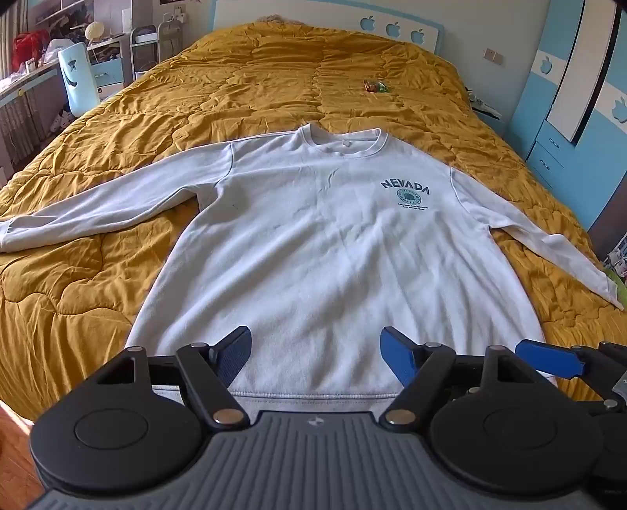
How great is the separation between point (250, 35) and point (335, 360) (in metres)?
1.694

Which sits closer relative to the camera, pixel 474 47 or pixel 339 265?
pixel 339 265

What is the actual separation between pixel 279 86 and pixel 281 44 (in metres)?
0.583

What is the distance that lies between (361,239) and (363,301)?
0.112 metres

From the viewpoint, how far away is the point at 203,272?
335 mm

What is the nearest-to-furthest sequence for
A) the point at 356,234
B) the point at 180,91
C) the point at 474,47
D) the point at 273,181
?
the point at 356,234, the point at 273,181, the point at 180,91, the point at 474,47

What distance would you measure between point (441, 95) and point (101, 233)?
5.143ft

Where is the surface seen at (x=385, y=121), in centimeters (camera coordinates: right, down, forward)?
(20.0, -40.1, 75.2)

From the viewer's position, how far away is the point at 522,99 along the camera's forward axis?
159.9cm

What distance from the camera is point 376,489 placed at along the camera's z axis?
0.130 ft

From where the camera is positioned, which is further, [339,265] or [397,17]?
[397,17]

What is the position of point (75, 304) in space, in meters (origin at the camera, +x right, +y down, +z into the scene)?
(-0.277, 0.049, 0.252)

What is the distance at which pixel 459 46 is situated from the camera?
1467 millimetres

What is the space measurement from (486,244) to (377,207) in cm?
19.9

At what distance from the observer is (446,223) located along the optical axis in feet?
1.566

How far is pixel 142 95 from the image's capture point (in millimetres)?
792

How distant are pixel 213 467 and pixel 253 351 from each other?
21.8cm

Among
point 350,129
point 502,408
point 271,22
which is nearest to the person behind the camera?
point 502,408

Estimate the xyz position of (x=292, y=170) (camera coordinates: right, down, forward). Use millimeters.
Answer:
(-41, -167, 518)

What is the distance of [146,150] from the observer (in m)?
0.521

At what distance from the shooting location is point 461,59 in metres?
1.539

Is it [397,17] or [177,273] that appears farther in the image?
[397,17]

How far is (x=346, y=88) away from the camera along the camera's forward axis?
1.060m
